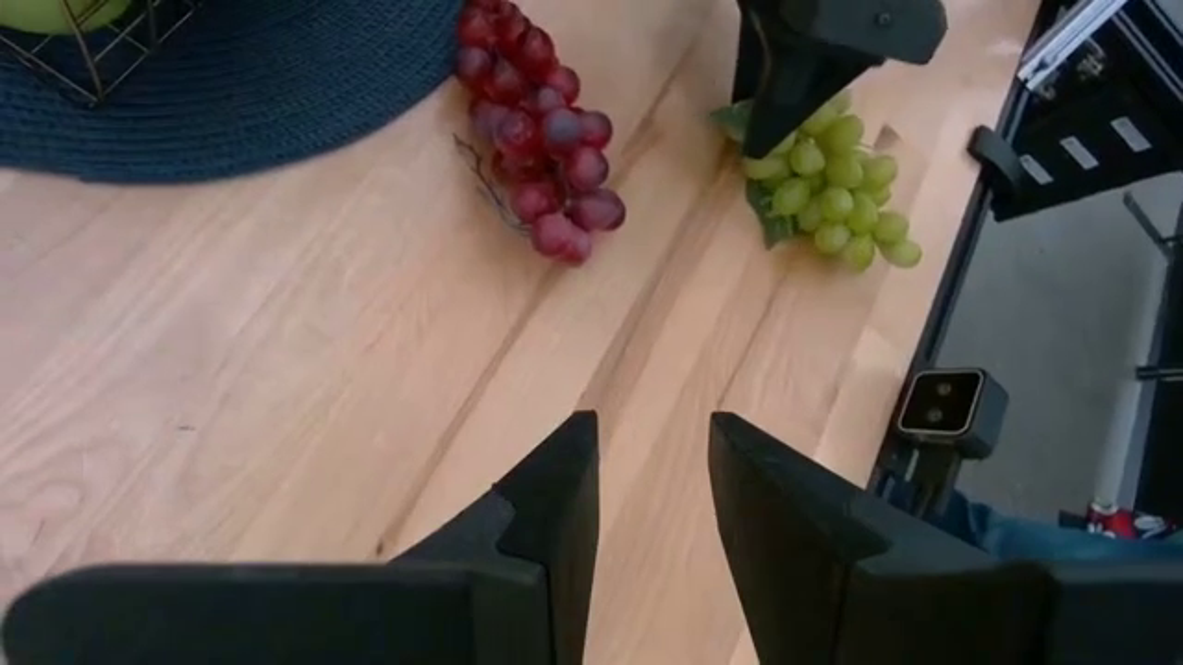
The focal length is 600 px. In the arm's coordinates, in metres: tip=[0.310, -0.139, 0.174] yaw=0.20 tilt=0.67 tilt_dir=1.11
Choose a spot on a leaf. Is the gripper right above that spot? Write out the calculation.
Leaf: at (729, 117)
Spot straight below the gripper: (449, 439)
Gap right in the picture ~ 0.140 m
Gap up in the picture ~ 0.173 m
Picture right, in the arm's axes = (cos(yaw), sin(yaw)) = (cos(0.20), sin(0.20)) = (0.980, 0.199)
Picture up, in the arm's axes = (-sin(yaw), cos(yaw)) = (-0.199, 0.980)
Move = gap right * picture right + gap up * picture up = 0.140 * (0.980, 0.199) + 0.173 * (-0.199, 0.980) = (0.103, 0.197) m
Target = tip + move = (0.310, -0.139) + (0.103, 0.197) = (0.413, 0.058) m
Distance to move = sqrt(0.103**2 + 0.197**2) = 0.222 m
Lined up (within 0.02 m)? 0.222 >= 0.02, so no
